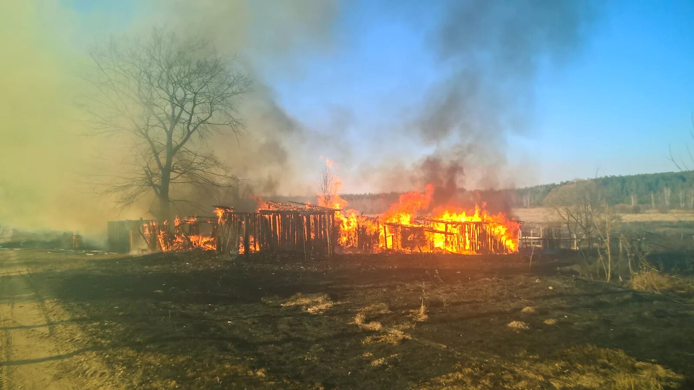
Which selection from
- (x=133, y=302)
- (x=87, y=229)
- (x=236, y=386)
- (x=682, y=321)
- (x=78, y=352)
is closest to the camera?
(x=236, y=386)

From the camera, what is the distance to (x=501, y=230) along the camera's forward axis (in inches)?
822

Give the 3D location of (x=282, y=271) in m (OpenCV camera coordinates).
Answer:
(-2.18, 2.57, 13.08)

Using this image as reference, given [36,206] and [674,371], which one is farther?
[36,206]

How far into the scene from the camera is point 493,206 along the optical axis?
27.5 metres

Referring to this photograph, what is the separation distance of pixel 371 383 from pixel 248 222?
39.5ft

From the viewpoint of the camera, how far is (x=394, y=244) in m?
19.3

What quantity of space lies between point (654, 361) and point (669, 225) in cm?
3963

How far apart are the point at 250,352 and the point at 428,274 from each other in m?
7.84

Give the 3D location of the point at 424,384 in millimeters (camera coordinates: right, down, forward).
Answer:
(922, 2243, 4609)

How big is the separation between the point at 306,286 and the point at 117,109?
16668 millimetres

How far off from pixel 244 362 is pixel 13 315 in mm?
6264

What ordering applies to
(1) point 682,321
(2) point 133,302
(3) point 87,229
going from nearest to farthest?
(1) point 682,321 < (2) point 133,302 < (3) point 87,229

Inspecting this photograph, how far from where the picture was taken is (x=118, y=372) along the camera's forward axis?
16.5 ft

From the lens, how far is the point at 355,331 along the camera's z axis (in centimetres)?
658

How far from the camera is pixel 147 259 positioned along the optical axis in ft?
52.9

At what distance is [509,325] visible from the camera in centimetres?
679

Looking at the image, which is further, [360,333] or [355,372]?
[360,333]

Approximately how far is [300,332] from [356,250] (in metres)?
12.4

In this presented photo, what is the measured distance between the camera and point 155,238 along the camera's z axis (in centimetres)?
2111

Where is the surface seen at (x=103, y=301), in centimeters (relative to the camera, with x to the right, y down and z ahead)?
(-573, 252, 916)

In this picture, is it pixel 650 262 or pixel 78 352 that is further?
pixel 650 262

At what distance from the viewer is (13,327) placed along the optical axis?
23.8 feet
